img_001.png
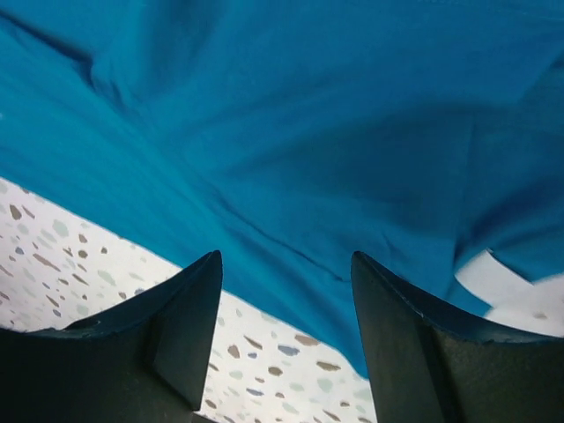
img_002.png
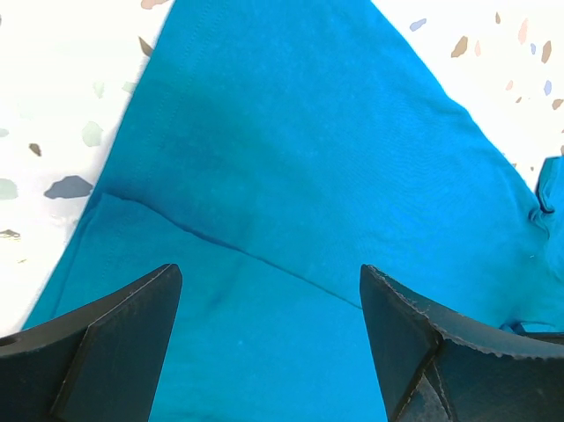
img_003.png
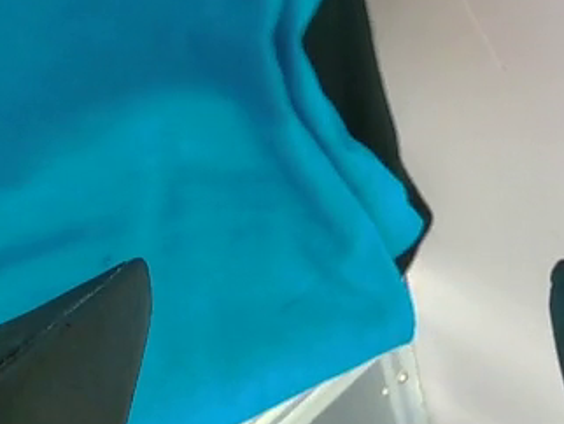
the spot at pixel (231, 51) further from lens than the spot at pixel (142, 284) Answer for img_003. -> yes
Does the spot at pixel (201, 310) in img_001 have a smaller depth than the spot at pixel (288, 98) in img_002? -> yes
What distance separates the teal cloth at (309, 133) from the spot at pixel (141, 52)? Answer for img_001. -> 0.085 m
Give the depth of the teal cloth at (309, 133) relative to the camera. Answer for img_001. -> 0.151 m
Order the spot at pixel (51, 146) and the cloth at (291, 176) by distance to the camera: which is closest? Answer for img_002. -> the spot at pixel (51, 146)
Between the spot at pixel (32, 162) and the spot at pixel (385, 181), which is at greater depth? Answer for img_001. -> the spot at pixel (32, 162)
